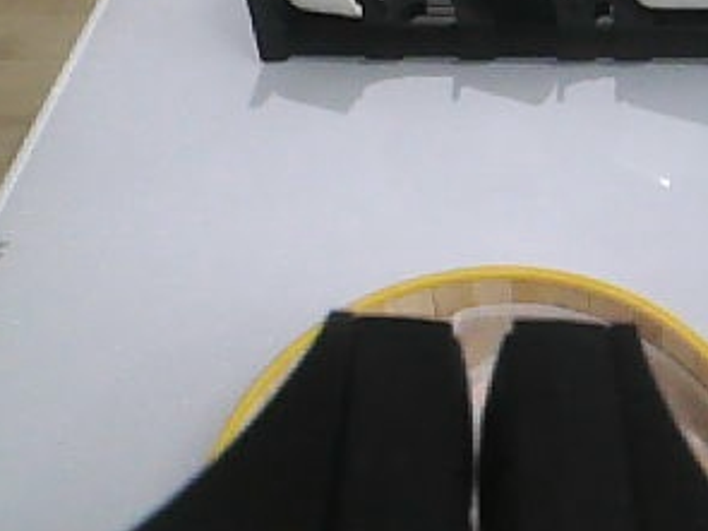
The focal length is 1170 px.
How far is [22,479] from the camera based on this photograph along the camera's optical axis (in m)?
0.56

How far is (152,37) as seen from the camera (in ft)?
2.49

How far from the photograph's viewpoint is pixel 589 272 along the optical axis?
0.58 metres

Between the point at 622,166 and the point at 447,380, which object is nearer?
the point at 447,380

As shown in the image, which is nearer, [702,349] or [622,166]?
[702,349]

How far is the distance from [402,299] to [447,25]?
24.3 cm

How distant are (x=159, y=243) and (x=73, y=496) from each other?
5.76 inches

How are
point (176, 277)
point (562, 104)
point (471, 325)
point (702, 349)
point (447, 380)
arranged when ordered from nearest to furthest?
point (447, 380) < point (702, 349) < point (471, 325) < point (176, 277) < point (562, 104)

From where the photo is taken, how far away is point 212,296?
2.009ft

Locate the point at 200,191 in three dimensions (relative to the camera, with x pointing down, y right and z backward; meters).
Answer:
(-0.042, -0.084, -0.662)

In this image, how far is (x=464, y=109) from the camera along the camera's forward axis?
676 mm

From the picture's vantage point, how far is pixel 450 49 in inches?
27.69

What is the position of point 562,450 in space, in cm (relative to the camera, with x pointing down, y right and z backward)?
(1.5, 1.7, -9.4)

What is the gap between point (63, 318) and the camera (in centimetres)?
61.7

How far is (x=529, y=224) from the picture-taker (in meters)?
0.61

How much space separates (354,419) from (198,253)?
0.54 m

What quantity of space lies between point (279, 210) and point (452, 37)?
6.09 inches

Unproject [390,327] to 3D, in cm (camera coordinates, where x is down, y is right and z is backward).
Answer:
(0.6, 0.3, -11.3)

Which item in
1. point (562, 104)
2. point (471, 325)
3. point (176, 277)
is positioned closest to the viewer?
point (471, 325)

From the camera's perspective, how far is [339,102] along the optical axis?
695 millimetres

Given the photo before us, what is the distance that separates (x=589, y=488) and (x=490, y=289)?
16.81 inches

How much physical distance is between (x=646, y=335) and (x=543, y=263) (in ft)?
0.36

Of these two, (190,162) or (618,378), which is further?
(190,162)
